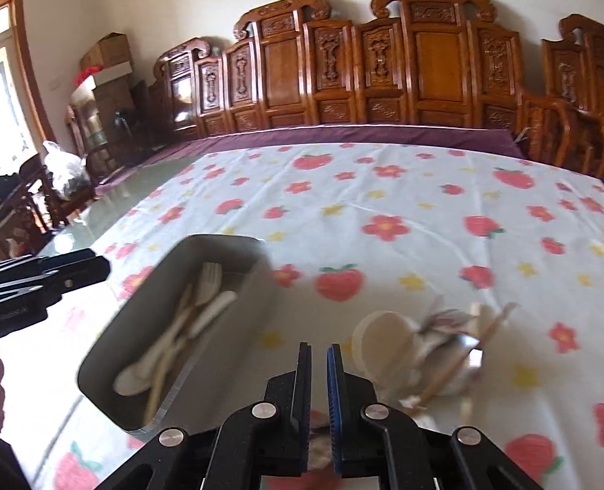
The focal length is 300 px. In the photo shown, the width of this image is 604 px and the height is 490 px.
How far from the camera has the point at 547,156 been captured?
58.0cm

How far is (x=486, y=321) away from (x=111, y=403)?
0.347 m

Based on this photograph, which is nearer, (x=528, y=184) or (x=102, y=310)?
(x=102, y=310)

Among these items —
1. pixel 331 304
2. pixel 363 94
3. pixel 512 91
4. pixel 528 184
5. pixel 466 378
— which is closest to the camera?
pixel 466 378

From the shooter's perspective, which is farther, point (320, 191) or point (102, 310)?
point (320, 191)

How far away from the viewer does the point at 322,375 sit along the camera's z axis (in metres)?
0.215

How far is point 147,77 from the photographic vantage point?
1619mm

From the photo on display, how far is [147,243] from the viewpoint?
45.5cm

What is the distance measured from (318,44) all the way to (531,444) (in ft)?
4.750

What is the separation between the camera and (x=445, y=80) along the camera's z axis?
3.121ft

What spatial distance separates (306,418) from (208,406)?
15.8 centimetres

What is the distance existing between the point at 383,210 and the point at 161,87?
1.884 metres

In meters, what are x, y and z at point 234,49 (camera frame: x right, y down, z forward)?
(-0.361, -1.046, 1.292)

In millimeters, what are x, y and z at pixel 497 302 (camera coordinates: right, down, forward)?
(182, 49, 229)

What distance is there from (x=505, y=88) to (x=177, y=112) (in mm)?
1760

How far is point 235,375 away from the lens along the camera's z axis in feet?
0.743

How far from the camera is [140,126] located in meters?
1.646

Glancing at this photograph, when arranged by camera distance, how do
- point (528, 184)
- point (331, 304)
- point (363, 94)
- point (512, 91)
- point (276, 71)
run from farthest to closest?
point (276, 71)
point (363, 94)
point (512, 91)
point (528, 184)
point (331, 304)

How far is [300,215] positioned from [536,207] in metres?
0.355

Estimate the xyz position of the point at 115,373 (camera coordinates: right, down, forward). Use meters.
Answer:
(-0.185, 0.118, 0.226)

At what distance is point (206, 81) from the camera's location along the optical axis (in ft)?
4.747

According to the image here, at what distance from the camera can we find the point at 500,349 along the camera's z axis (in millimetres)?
192

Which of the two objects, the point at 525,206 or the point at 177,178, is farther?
the point at 177,178
